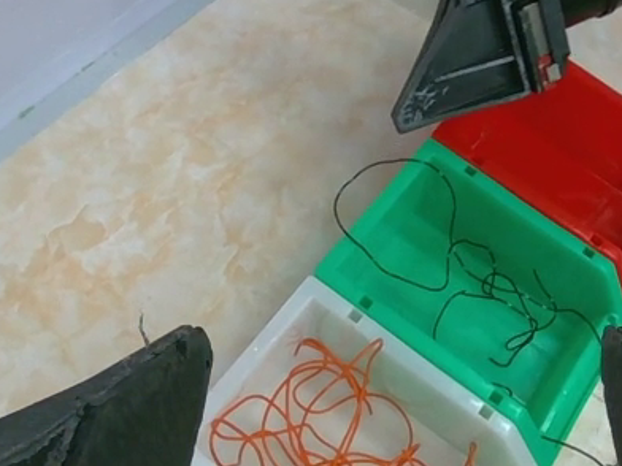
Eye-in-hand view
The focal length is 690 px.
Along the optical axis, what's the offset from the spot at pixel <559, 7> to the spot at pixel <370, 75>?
~202 mm.
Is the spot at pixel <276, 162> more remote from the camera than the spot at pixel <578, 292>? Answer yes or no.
Yes.
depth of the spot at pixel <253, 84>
~542 mm.
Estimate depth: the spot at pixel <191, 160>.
~511 mm.
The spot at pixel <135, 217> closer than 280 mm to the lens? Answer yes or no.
No.
